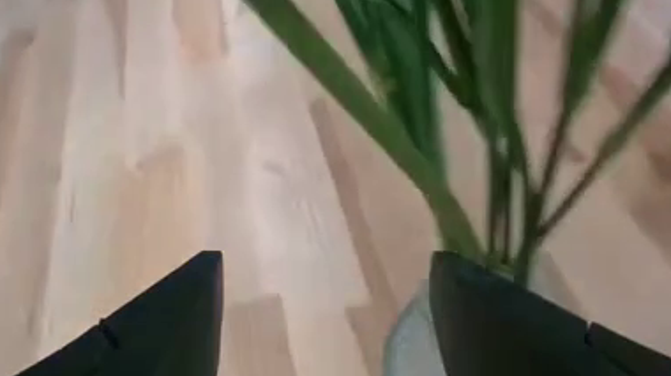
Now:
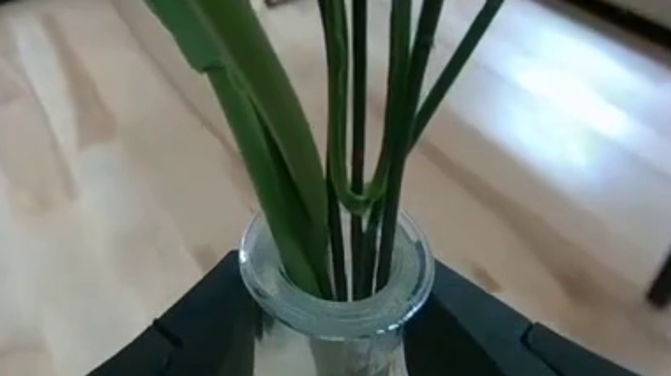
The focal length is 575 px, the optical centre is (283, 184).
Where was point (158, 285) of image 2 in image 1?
[274, 125]
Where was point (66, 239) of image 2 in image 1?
[213, 85]
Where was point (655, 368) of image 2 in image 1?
out of view
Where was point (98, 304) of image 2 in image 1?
[226, 134]
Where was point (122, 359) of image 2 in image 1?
on the gripper
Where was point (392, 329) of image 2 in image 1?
moved
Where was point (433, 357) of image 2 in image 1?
on the gripper
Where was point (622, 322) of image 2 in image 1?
out of view
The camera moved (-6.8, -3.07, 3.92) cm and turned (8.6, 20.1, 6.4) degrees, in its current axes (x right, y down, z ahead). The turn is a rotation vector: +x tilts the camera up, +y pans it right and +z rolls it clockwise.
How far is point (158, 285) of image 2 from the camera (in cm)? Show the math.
Match in image 1: (274, 125)
Lens distortion: small
Without the rotation = (274, 125) rotated by (-8.6, -20.1, -6.4) degrees = (61, 225)
Disparity in x = 61 - 158 = -97 px
Pixels from centre = 61 - 283 = -222 px
Depth = (focal length * move right - pixels from centre * move ahead) / disparity = (575 * (-6.8) - (-222) * 3.92) / (-97) = (-3910 - (-870.24)) / (-97) = -3039.76 / (-97) = 31.3 cm
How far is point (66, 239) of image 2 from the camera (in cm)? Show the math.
Match in image 1: (213, 85)
Lens distortion: small
Without the rotation = (213, 85) rotated by (-8.6, -20.1, -6.4) degrees = (-15, 188)
Disparity in x = -15 - 66 = -81 px
Pixels from centre = -15 - 283 = -298 px
Depth = (focal length * move right - pixels from centre * move ahead) / disparity = (575 * (-6.8) - (-298) * 3.92) / (-81) = (-3910 - (-1168.16)) / (-81) = -2741.84 / (-81) = 33.8 cm
